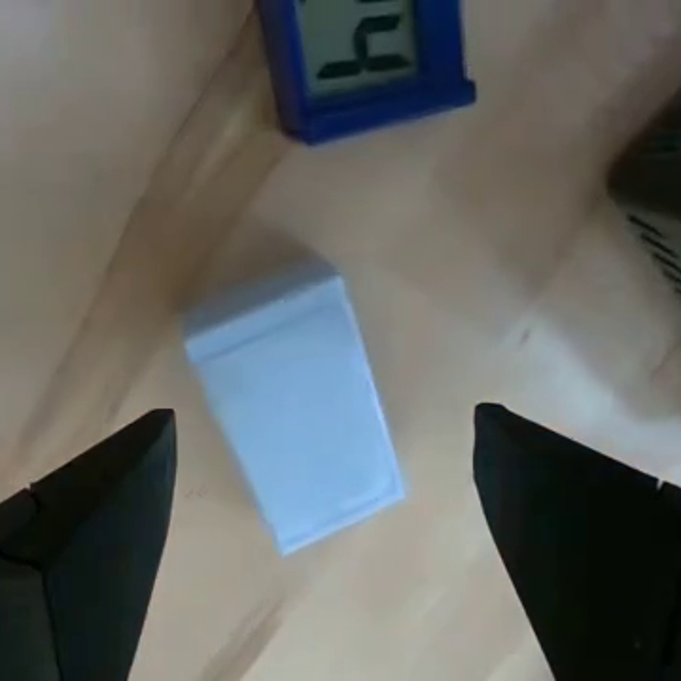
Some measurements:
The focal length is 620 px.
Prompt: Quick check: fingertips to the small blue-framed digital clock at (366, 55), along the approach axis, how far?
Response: About 26 millimetres

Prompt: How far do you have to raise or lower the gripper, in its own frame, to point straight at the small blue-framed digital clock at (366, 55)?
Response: Up: 64 millimetres

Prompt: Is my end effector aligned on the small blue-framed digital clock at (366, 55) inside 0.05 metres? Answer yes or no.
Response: No

